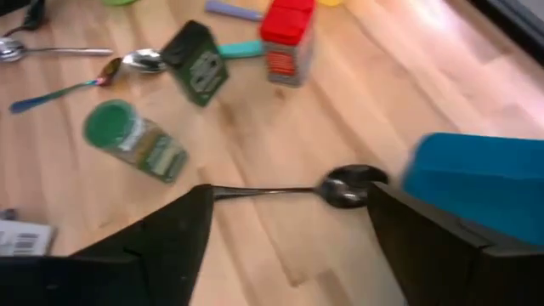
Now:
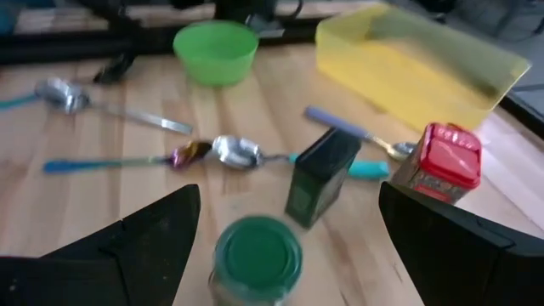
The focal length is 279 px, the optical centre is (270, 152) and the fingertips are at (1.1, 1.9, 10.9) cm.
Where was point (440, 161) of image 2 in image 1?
[273, 27]
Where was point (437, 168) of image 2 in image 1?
[271, 34]
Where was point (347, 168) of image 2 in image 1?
[214, 52]
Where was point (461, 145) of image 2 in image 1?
[292, 7]
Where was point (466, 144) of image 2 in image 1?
[298, 5]
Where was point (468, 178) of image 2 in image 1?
[292, 36]
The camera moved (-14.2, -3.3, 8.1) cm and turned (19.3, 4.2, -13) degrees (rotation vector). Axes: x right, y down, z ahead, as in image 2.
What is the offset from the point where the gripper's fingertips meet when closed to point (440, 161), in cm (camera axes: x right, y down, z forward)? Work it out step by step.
In image 1: (273, 27)
Lens distortion: small
With the camera's turn undone = (273, 27) rotated by (-19.3, -4.2, 13) degrees = (269, 129)
Shift in x = 269 - 440 = -171 px
Pixels from centre = 269 - 270 = -1 px
Depth = (focal length · move right - pixels from centre · move ahead) / shift = (279 · (-14.2) - (-1) · 8.1) / (-171) = (-3961.8 - (-8.1)) / (-171) = -3953.7 / (-171) = 23.1 cm
Right of the camera ≈ 14.3 cm
Down from the camera ≈ 0.8 cm
From the fingertips = (right, down, depth) - fingertips = (14.3, 0.8, 23.1) - (1.1, 1.9, 10.9) = (13.2, -1.1, 12.2) cm
If I closed now, would that point be between the fingertips? no
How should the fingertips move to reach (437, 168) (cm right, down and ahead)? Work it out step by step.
In image 1: (271, 34)
Lens distortion: small
With the camera's turn undone = (271, 34) rotated by (-19.3, -4.2, 13) degrees = (266, 134)
Shift in x = 266 - 437 = -171 px
Pixels from centre = 266 - 270 = -4 px
Depth = (focal length · move right - pixels from centre · move ahead) / shift = (279 · (-14.2) - (-4) · 8.1) / (-171) = (-3961.8 - (-32.4)) / (-171) = -3929.4 / (-171) = 23.0 cm
Right of the camera ≈ 13.9 cm
Down from the camera ≈ 1.4 cm
From the fingertips = (right, down, depth) - fingertips = (13.9, 1.4, 23.0) - (1.1, 1.9, 10.9) = (12.8, -0.5, 12.1) cm
If I closed now, would that point be between the fingertips? no
